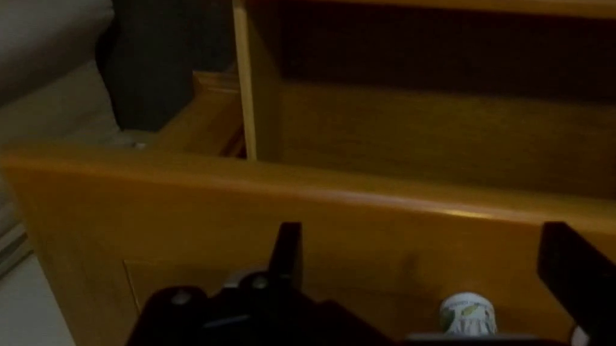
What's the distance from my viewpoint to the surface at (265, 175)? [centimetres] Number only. 32.0
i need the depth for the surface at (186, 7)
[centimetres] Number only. 105.4
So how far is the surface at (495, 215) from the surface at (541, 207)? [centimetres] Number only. 3.2
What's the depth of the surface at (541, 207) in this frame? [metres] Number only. 0.288
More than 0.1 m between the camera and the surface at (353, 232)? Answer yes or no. yes
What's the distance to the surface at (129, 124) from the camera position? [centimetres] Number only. 125.9
